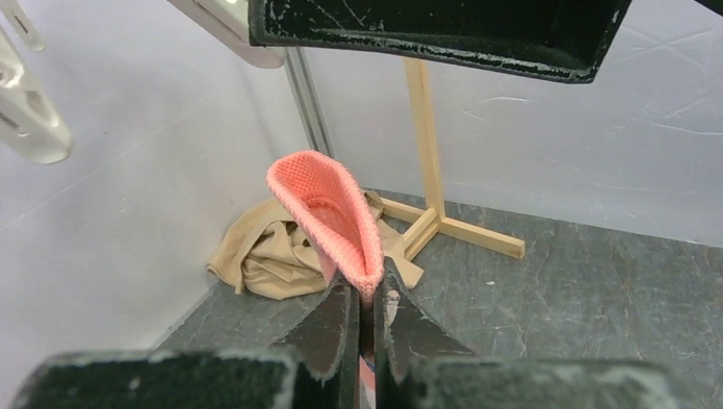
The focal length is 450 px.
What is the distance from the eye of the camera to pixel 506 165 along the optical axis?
68.8 cm

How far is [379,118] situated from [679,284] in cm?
49.1

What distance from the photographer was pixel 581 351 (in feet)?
1.553

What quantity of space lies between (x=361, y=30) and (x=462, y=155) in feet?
2.116

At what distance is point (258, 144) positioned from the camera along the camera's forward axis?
2.473ft

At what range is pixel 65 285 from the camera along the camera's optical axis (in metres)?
0.535

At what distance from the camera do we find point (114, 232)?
1.888 feet

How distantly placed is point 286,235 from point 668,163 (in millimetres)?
507

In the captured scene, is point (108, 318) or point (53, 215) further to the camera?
point (108, 318)

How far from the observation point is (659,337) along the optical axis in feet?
1.525

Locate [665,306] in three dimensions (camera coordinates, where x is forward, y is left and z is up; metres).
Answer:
(0.492, -0.343, -0.115)

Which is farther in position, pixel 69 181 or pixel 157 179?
pixel 157 179

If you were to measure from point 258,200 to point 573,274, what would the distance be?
0.501m

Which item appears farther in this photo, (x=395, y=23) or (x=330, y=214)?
(x=330, y=214)

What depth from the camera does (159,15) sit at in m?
0.580

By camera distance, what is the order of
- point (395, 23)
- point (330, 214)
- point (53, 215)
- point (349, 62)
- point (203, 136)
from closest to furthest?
point (395, 23), point (330, 214), point (53, 215), point (203, 136), point (349, 62)

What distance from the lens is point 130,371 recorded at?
0.033 metres

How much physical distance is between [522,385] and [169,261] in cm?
68.0

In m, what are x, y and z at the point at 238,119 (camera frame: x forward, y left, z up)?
(0.712, 0.192, 0.133)

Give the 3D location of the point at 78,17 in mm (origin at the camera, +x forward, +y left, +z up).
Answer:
(505, 312, 207)

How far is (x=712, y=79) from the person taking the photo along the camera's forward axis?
48.2cm

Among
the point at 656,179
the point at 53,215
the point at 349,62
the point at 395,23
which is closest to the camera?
the point at 395,23

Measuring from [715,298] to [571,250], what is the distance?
6.36 inches
